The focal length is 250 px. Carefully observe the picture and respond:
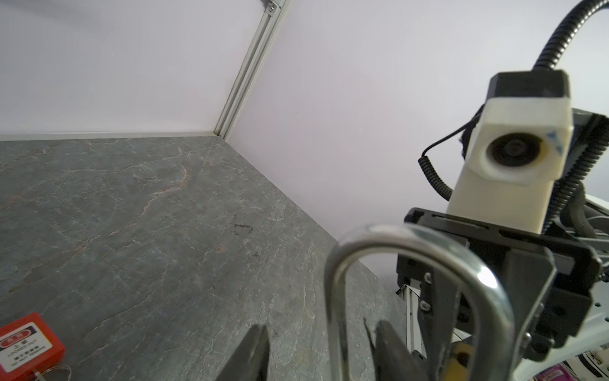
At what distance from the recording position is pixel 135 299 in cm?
30.7

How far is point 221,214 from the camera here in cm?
50.5

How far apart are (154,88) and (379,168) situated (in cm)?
56.6

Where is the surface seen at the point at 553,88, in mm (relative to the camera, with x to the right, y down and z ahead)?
(107, -41, 101)

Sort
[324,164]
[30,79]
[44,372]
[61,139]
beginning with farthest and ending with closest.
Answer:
1. [324,164]
2. [61,139]
3. [30,79]
4. [44,372]

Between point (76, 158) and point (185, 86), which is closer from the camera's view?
point (76, 158)

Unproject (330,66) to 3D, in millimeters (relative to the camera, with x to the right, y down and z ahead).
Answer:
(72, -310, 669)

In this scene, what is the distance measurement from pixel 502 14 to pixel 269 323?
2.449ft

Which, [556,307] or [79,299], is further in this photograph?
[79,299]

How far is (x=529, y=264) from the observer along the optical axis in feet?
0.389

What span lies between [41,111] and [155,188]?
19.5 cm

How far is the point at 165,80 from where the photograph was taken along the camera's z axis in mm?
566

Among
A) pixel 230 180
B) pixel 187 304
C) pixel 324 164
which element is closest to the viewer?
pixel 187 304

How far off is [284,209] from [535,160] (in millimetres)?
573

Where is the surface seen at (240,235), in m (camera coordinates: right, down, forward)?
(-0.124, 0.083, 0.488)

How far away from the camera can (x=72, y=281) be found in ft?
0.940

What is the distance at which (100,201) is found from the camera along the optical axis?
1.251ft

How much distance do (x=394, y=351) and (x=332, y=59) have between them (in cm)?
70.0

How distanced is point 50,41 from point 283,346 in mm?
537

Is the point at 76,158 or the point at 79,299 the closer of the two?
the point at 79,299

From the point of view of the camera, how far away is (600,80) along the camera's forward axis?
0.485 meters

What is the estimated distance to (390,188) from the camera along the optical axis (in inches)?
26.69

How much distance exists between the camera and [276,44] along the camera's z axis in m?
0.707
